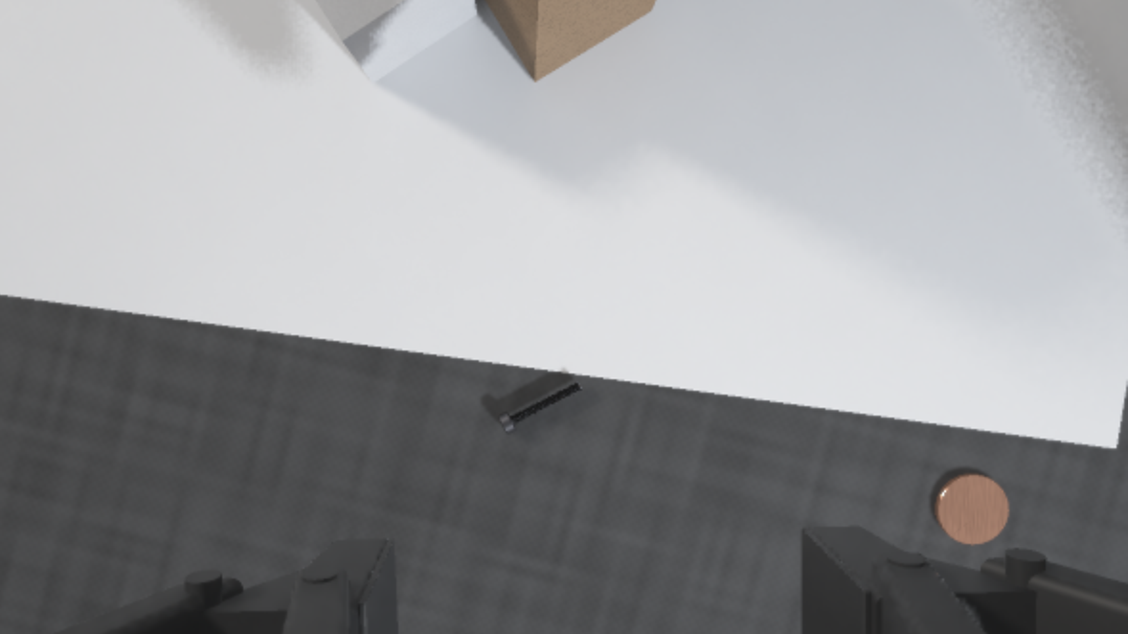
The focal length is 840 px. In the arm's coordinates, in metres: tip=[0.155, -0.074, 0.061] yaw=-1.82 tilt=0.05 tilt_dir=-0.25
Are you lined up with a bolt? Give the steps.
Bolt: at (533, 408)
Going straight down, the gripper lands at: (567, 469)
Error right in the image ≈ -0.009 m
Error up in the image ≈ 0.017 m
Image right, in the arm's axes = (cos(yaw), sin(yaw)) = (cos(-1.82), sin(-1.82)) = (-0.247, -0.969)
Image up, in the arm's axes = (-sin(yaw), cos(yaw)) = (0.969, -0.247)
Move = error right × image right + error up × image up = -0.009 × (-0.247, -0.969) + 0.017 × (0.969, -0.247) = (0.019, 0.005) m
Goal = tip + move = (0.155, -0.074) + (0.019, 0.005) = (0.174, -0.069) m
Length of the move = √(0.019² + 0.005²) = 0.01965 m
Lined up (within 0.02 m)? 0.01965 < 0.02, so yes
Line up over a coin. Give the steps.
Coin: at (971, 508)
Going straight down, the gripper lands at: (567, 469)
Error right in the image ≈ 0.105 m
Error up in the image ≈ -0.012 m
Image right, in the arm's axes = (cos(yaw), sin(yaw)) = (cos(-1.82), sin(-1.82)) = (-0.247, -0.969)
Image up, in the arm's axes = (-sin(yaw), cos(yaw)) = (0.969, -0.247)
Move = error right × image right + error up × image up = 0.105 × (-0.247, -0.969) + (-0.012) × (0.969, -0.247) = (-0.038, -0.099) m
Goal = tip + move = (0.155, -0.074) + (-0.038, -0.099) = (0.117, -0.173) m
Length of the move = √((-0.038)² + (-0.099)²) = 0.106 m
Lined up to begin with (within 0.02 m)? 0.106 ≥ 0.02, so no
